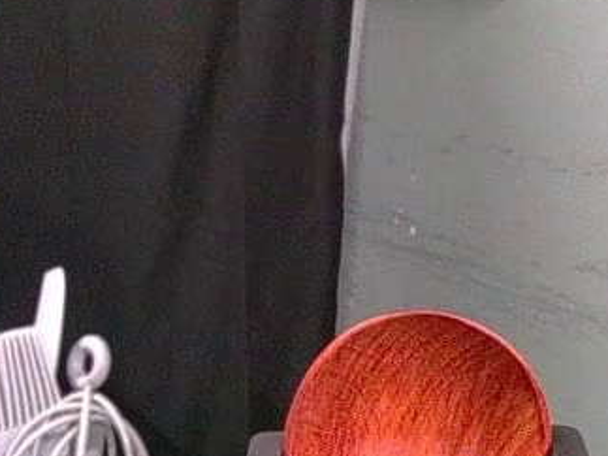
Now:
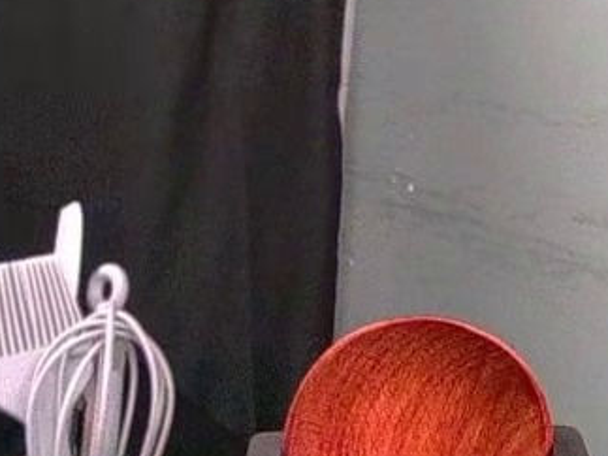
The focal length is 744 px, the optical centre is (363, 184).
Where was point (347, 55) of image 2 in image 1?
[351, 94]
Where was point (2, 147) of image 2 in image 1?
[1, 183]
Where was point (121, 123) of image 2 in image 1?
[121, 159]
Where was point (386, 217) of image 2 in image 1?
[388, 259]
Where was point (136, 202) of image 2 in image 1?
[134, 239]
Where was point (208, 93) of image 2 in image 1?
[210, 130]
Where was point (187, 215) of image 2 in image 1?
[186, 253]
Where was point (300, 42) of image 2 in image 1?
[304, 80]
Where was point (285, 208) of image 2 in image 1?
[285, 247]
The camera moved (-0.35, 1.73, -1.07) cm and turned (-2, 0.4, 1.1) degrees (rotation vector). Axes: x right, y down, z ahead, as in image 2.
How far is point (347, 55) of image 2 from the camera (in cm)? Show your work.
Match in image 1: (351, 94)
Lens distortion: small
With the camera's turn undone = (351, 94) rotated by (2, -0.4, -1.1) degrees = (344, 68)
Parallax in y = 68 - 55 = 13 px
Pixels from centre = 68 - 184 = -116 px
Depth = (focal length * move down - pixels from centre * move ahead) / parallax = (744 * 1.73 - (-116) * (-1.07)) / 13 = (1287.12 - 124.12) / 13 = 1163 / 13 = 89.5 cm
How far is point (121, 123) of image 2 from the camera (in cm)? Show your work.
Match in image 1: (121, 159)
Lens distortion: small
With the camera's turn undone = (121, 159) rotated by (2, -0.4, -1.1) degrees = (114, 138)
Parallax in y = 138 - 123 = 15 px
Pixels from centre = 138 - 184 = -46 px
Depth = (focal length * move down - pixels from centre * move ahead) / parallax = (744 * 1.73 - (-46) * (-1.07)) / 15 = (1287.12 - 49.22) / 15 = 1237.9 / 15 = 82.5 cm
